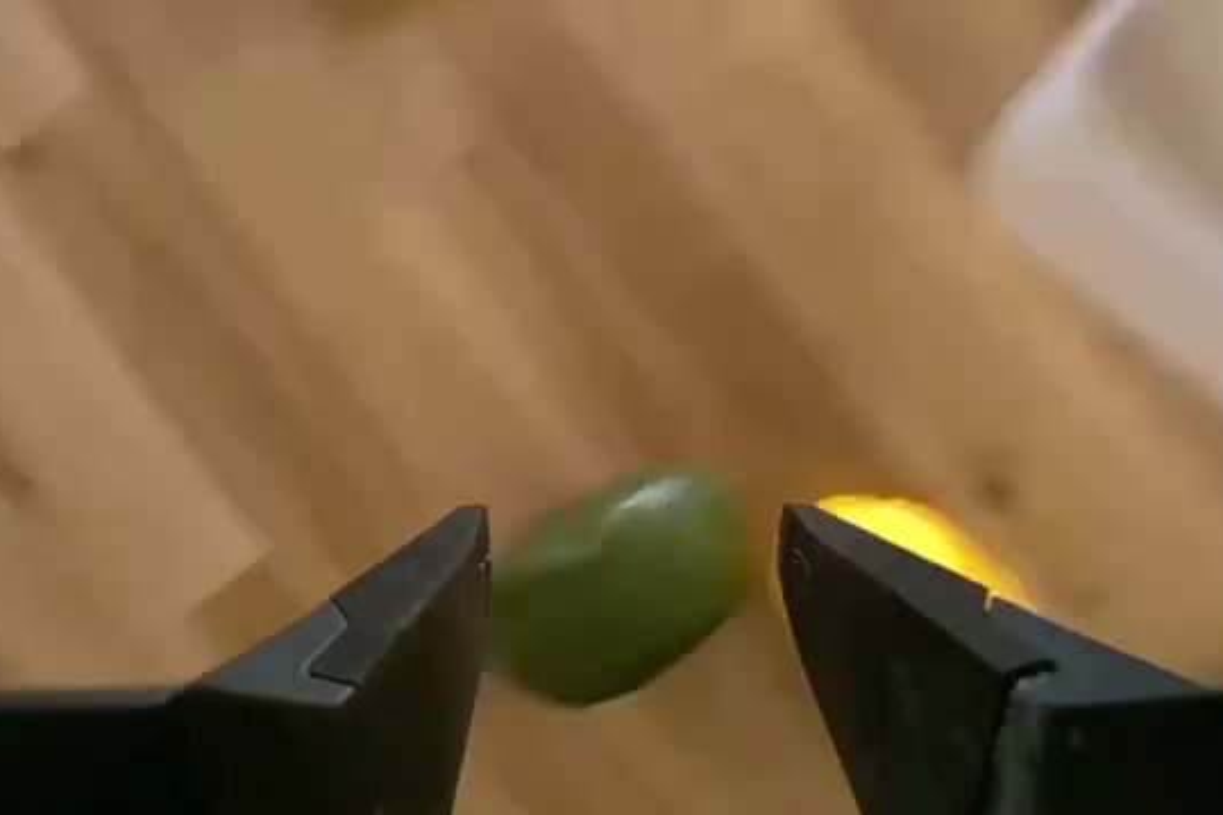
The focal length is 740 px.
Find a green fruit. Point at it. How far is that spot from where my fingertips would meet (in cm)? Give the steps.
Where the fingertips would meet: pixel (650, 537), depth ≈ 10.9 cm
Green fruit: pixel (622, 577), depth ≈ 16.7 cm
Ahead = object depth − fingertip depth = 16.7 − 10.9 = 5.8 cm
Right of the fingertips ≈ -0.1 cm
Down from the fingertips ≈ 1.9 cm
Total distance = √(ahead² + right² + down²) = √(5.8² + (-0.1)² + 1.9²) = 6.1 cm
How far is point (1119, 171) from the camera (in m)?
0.192
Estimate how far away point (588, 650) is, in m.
0.170
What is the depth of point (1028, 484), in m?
0.199
